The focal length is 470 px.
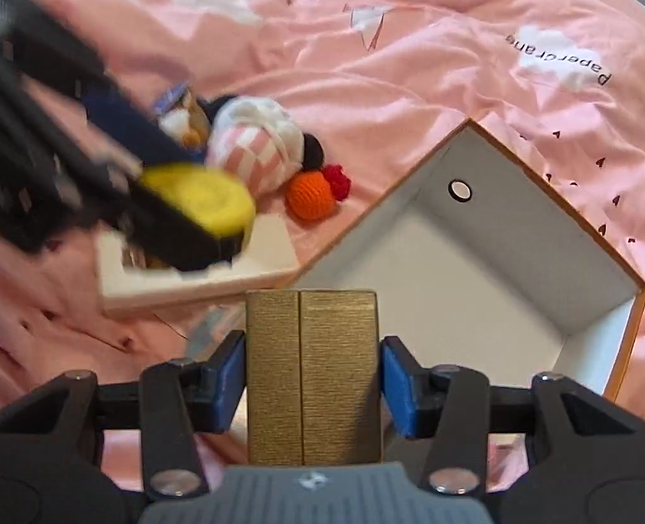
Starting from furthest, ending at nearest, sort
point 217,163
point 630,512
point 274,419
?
1. point 217,163
2. point 274,419
3. point 630,512

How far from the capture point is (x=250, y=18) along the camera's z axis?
1.555 feet

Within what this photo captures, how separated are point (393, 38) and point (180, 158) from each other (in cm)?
46.0

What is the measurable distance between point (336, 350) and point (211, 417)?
0.046 m

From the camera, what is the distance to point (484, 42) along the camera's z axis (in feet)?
1.953

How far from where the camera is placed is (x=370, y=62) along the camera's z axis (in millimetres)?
504

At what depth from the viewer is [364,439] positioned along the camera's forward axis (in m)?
0.130

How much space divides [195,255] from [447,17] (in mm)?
614

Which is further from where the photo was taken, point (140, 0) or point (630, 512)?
point (140, 0)

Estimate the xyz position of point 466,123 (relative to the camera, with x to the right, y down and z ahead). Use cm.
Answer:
(11.6, -11.0, 35.9)

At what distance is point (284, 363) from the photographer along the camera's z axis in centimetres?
13.3

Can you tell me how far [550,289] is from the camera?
41.1 cm

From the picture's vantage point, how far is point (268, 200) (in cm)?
41.5

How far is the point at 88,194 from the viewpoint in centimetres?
11.4

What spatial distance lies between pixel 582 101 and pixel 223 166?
19.82 inches

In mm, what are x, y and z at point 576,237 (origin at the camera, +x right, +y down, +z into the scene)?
(212, -18, 358)

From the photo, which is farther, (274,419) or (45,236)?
(274,419)

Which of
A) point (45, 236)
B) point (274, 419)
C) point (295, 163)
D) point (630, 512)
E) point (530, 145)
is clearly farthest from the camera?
point (530, 145)

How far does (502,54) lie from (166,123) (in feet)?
1.584

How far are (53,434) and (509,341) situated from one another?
1.351 ft

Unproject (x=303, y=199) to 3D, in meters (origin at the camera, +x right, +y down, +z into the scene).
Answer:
(-0.016, -0.052, 0.402)

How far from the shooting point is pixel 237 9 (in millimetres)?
472
